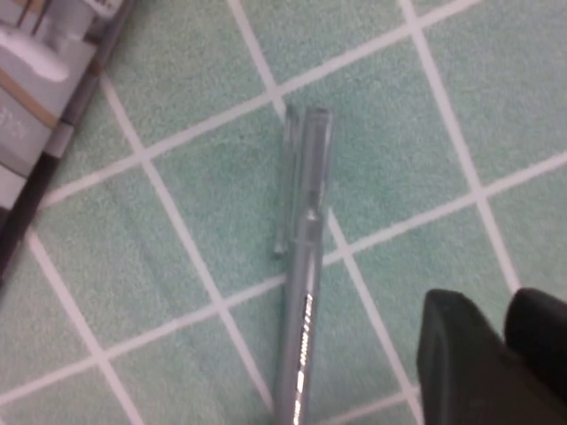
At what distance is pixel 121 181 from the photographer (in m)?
0.15

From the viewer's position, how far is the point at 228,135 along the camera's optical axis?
0.471ft

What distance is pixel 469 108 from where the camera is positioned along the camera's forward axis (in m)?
0.14

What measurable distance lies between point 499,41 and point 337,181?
53 millimetres

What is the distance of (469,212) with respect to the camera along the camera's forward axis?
14.2 cm

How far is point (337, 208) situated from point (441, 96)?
1.53 inches

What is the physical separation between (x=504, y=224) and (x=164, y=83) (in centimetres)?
9.6

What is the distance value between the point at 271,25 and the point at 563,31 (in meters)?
0.07

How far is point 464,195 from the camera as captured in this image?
0.464 feet

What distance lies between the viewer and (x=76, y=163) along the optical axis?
14.6 centimetres

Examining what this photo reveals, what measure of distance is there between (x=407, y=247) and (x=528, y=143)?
0.132 ft

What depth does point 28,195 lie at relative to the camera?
14.3 centimetres

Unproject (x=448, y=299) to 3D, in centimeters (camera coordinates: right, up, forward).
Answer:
(3.3, -1.5, 10.3)

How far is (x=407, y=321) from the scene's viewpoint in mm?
152

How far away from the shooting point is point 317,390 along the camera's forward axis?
15.8cm

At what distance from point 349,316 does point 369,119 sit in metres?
0.05

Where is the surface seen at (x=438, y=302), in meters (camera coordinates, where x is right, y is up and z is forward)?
(0.030, -0.016, 0.101)

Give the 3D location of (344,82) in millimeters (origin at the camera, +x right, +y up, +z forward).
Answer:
(17, 35, 139)
